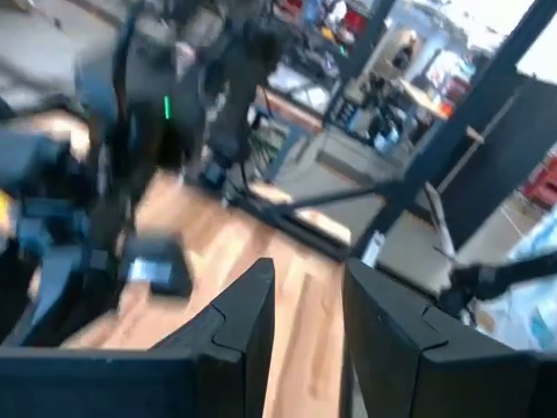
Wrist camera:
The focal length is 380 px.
**Work out which of point <454, 55> and point <499, 246> is closer to the camera.**
Point <499, 246>

**Which of point <345, 163> and point <223, 161> is the camera farther from?**
Point <345, 163>

**Depth comparison between point <471, 156> and point <190, 315>: which is farther?**
Point <471, 156>

**For this image, determine the depth of point <399, 213>.**
2.5 ft

**How far is point <471, 156> to point <499, 246>?**
3.6 ft

